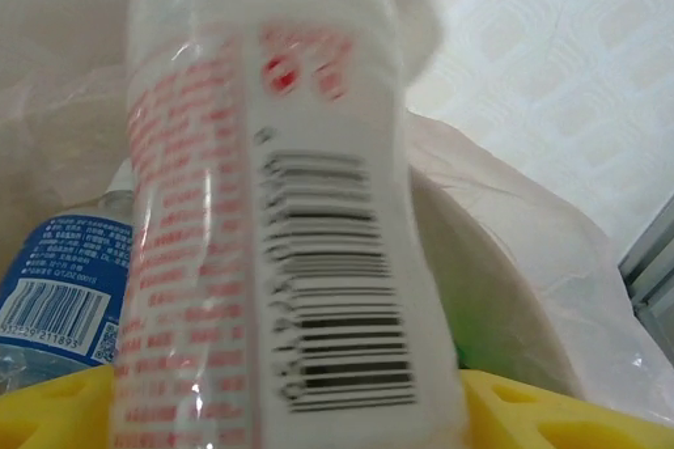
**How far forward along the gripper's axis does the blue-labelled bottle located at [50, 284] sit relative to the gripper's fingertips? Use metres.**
Roughly 0.057 m.

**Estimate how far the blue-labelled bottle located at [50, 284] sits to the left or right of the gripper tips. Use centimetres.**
For the blue-labelled bottle located at [50, 284]: 7.2 cm to the left.

